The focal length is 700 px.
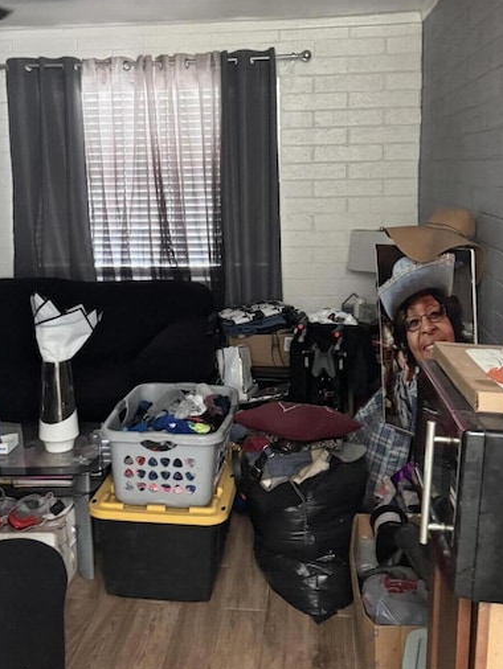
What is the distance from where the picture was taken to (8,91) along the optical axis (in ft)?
12.8

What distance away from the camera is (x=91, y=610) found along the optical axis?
7.94 feet

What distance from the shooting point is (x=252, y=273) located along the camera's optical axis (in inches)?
160

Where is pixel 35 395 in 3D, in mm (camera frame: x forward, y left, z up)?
(3287, 1025, -289)

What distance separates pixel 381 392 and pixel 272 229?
1552mm

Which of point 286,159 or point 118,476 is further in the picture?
point 286,159

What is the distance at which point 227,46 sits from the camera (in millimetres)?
3897

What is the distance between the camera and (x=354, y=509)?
241 cm

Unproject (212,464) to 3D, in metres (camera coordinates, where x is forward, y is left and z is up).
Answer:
(2.38, 0.13, -0.43)

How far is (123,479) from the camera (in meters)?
2.40

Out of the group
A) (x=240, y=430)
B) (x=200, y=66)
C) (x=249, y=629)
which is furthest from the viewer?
(x=200, y=66)

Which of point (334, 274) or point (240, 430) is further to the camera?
point (334, 274)

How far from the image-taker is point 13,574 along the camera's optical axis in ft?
4.69

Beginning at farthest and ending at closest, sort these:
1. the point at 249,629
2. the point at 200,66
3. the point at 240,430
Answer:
the point at 200,66 → the point at 240,430 → the point at 249,629

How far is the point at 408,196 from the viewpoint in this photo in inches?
160

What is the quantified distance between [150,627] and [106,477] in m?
0.54

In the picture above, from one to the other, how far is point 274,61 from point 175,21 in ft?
2.07

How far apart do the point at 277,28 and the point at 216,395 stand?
7.51ft

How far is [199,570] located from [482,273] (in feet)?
4.54

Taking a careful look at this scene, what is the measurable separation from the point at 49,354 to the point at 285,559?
1068mm

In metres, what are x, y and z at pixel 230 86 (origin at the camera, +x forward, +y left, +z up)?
(3.83, 0.11, 1.40)

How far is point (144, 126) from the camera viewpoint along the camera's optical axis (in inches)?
155

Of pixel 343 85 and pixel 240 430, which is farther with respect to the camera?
pixel 343 85
